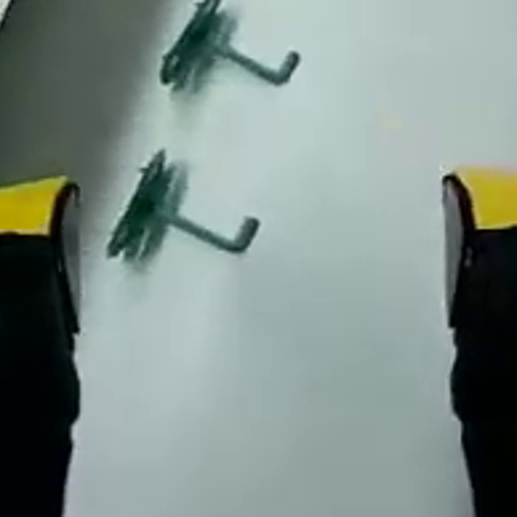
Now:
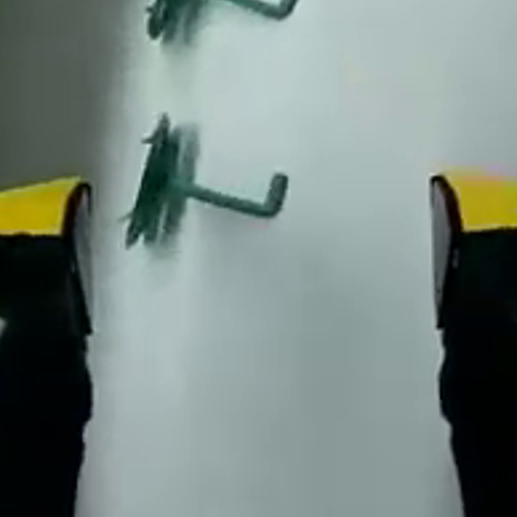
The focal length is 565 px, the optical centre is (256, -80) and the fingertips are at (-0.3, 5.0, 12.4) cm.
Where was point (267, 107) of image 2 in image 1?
[259, 159]
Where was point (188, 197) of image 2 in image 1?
[170, 224]
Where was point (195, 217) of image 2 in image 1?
[174, 243]
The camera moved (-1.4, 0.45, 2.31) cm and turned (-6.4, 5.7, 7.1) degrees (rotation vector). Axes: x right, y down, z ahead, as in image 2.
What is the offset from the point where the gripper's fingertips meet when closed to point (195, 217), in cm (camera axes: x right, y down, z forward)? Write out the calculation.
Match in image 1: (174, 243)
Lens distortion: too large to triangulate
Depth ≈ 16.0 cm
Right of the camera ≈ -1.9 cm
Down from the camera ≈ 9.4 cm
Offset = (right, down, depth) − fingertips = (-1.9, 9.4, 16.0) − (-0.3, 5.0, 12.4) = (-1.6, 4.4, 3.6) cm
If I closed now, would that point be between the fingertips? no
